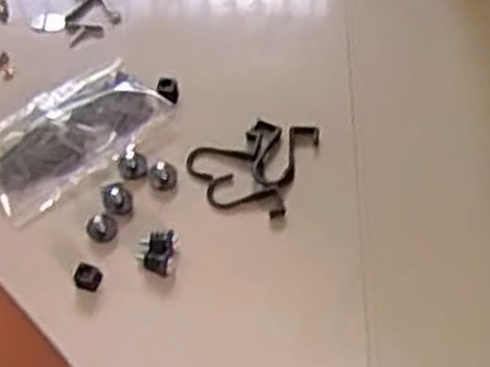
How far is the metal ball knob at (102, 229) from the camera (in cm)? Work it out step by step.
Endpoints: (85, 227), (118, 227)
Actual span ≈ 2.3 cm
Span in pixels = 118 - 85 = 33 px
Focal length ≈ 850 px
Distance from the camera = focal length · actual span / span in pixels = 850 · 2.3 / 33 = 59.2 cm
